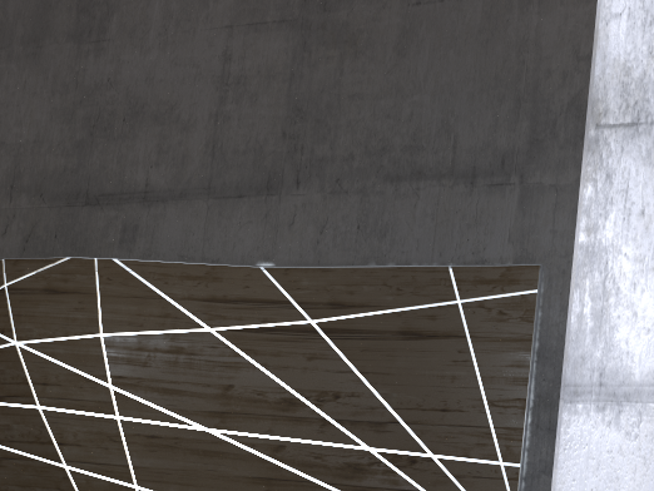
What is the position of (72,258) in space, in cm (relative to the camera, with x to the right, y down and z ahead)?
(-134, 8, 598)

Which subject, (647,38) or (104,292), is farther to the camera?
(104,292)

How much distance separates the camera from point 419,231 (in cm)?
542

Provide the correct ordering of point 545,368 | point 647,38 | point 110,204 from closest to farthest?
point 647,38 < point 545,368 < point 110,204

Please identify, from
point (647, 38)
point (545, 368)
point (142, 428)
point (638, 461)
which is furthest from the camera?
point (142, 428)

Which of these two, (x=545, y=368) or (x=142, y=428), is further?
(x=142, y=428)

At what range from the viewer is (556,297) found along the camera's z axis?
4.99 m

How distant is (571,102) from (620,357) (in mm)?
4074

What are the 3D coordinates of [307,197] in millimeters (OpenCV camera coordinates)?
(-96, -235, 5760)

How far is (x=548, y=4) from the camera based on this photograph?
216 inches

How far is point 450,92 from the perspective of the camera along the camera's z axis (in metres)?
5.58

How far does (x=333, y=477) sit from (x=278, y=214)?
1.44 metres

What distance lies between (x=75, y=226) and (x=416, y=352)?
7.45 ft

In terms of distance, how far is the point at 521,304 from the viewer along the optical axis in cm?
503

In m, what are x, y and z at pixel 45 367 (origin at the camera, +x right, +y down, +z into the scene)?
(-1.46, 0.64, 5.78)

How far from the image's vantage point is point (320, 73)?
19.5 feet

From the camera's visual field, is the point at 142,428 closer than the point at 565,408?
No

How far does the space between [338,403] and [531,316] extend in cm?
102

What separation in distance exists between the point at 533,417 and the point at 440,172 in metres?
1.31

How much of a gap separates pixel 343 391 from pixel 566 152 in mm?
1525

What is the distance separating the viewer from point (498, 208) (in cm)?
526

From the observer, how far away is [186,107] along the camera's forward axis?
6287 mm

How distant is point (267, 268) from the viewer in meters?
5.67
